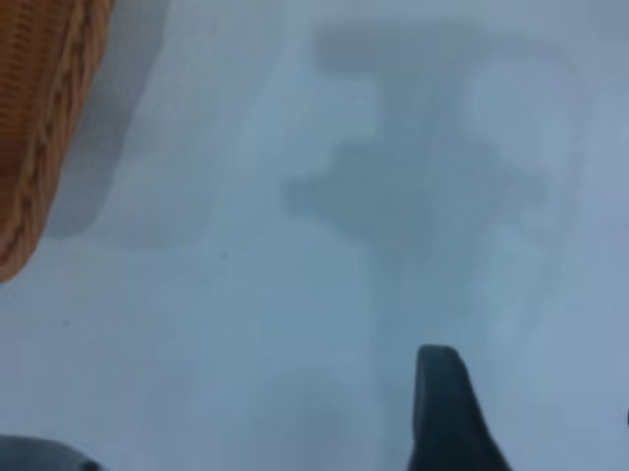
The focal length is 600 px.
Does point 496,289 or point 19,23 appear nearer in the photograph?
point 19,23

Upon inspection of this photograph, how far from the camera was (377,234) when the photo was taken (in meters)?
0.371

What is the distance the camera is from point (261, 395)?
39.6 centimetres

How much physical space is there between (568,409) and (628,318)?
0.073 metres

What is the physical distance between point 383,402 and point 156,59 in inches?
10.17

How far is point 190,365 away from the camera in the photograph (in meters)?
0.388

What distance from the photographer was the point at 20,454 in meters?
0.399

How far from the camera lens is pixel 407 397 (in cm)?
40.1

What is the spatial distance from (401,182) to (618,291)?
0.527ft

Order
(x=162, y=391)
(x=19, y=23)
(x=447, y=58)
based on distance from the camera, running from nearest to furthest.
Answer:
(x=19, y=23) → (x=447, y=58) → (x=162, y=391)

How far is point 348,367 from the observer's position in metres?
0.393

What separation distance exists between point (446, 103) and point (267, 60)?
0.351 feet

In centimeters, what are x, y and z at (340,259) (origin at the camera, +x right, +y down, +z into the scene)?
(2.0, 1.2, 37.4)

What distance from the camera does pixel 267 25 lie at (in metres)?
0.336

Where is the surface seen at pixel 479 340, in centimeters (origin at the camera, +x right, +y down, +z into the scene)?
(11.1, 6.5, 39.2)

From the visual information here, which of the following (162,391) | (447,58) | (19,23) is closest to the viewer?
(19,23)

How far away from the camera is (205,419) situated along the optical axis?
1.307 feet

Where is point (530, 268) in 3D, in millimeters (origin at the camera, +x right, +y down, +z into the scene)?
(140, 18, 382)

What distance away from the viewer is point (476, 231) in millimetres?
374

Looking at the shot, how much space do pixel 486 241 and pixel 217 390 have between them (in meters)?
0.198

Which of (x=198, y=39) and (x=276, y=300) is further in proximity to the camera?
(x=276, y=300)

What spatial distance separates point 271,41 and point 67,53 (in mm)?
124

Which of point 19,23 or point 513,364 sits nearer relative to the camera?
point 19,23
